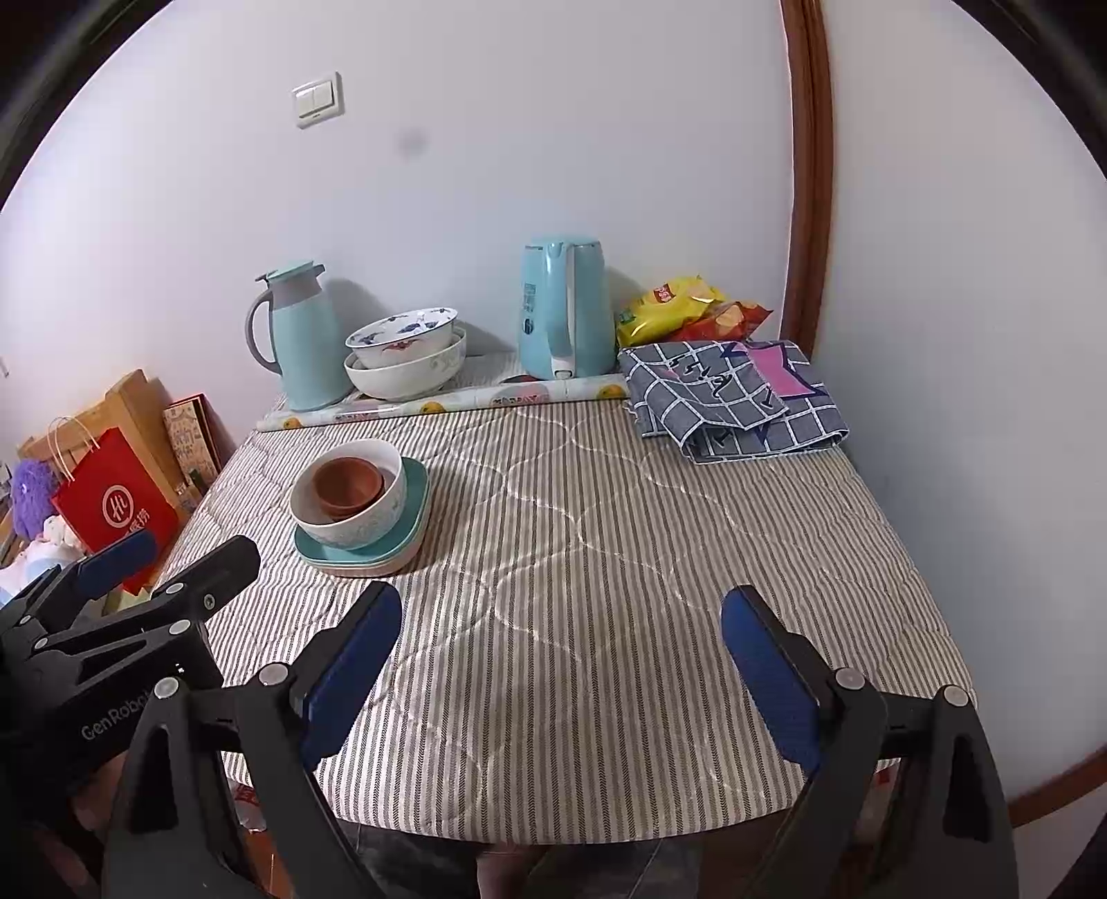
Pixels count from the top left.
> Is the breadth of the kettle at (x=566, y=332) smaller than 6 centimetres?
no
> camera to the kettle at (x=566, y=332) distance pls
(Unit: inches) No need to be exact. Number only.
20
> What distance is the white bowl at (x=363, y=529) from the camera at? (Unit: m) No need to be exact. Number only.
0.34
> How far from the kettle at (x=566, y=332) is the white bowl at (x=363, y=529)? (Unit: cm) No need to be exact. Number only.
33
